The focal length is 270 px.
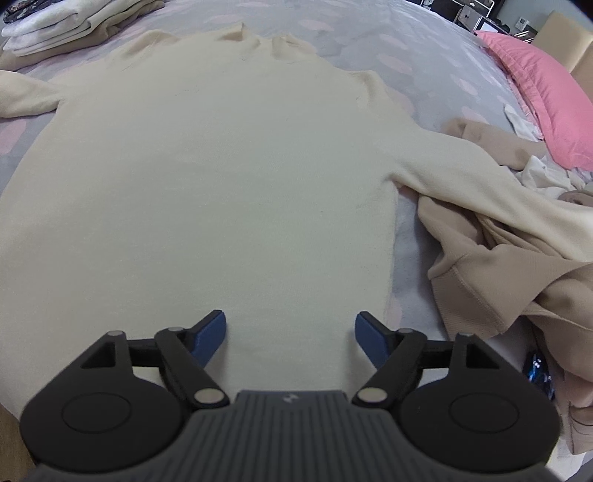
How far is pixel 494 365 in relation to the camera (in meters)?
0.062

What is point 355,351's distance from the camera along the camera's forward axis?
0.171 m

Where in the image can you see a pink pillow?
[537,89]

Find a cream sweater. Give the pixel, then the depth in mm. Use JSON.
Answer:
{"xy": [222, 185], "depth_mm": 204}

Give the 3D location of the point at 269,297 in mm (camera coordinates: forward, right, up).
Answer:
(176, -14, -31)

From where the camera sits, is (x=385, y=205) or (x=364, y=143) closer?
(x=385, y=205)

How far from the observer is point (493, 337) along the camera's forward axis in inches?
7.74

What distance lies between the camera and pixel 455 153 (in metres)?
0.241

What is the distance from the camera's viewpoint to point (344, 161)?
0.765 ft

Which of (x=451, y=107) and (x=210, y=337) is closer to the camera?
(x=210, y=337)

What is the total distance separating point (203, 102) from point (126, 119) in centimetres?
8.1

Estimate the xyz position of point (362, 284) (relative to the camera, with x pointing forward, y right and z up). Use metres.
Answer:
(0.189, 0.049, -0.024)

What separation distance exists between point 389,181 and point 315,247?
0.321 ft

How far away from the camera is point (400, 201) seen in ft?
0.781

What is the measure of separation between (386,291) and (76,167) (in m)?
0.283

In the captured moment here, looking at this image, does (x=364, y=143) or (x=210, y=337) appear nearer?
(x=210, y=337)

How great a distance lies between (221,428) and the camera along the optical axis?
0.046 m

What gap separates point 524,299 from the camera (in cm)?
14.4

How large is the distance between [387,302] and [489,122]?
44.4 centimetres
